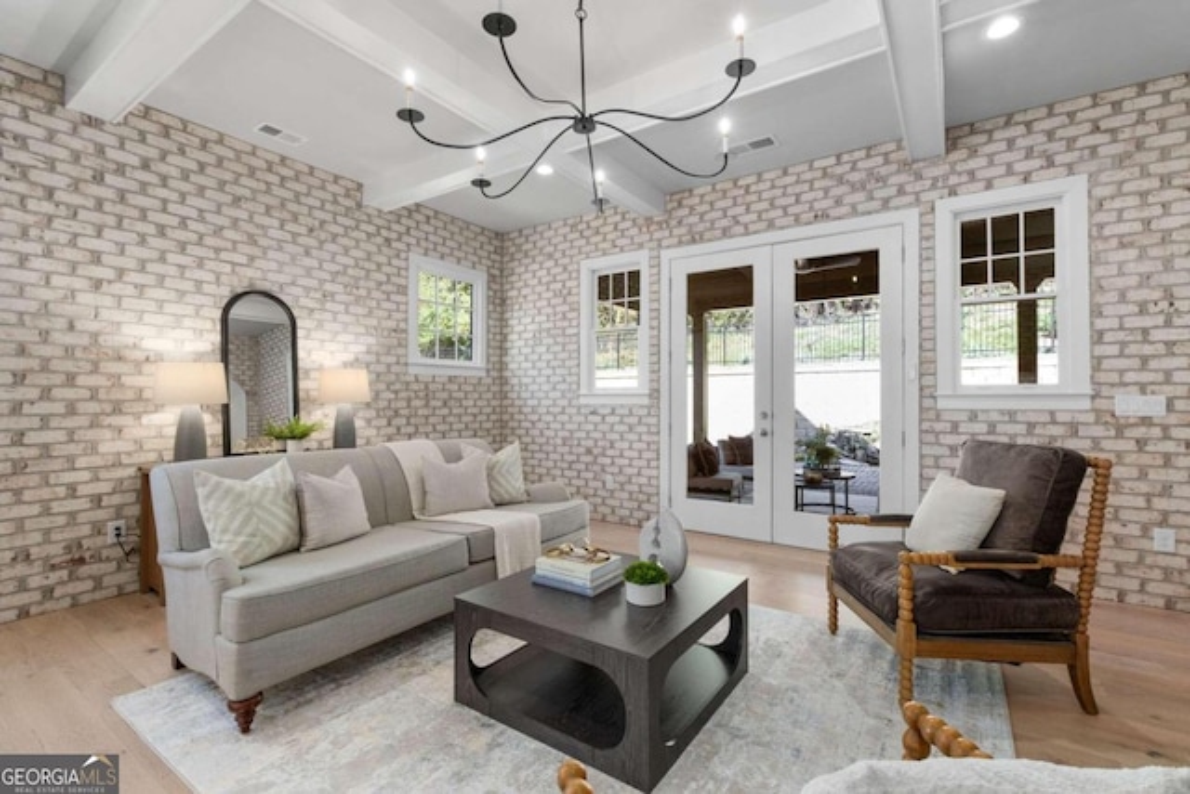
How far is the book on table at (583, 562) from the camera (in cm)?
233.0
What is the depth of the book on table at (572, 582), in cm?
227.9
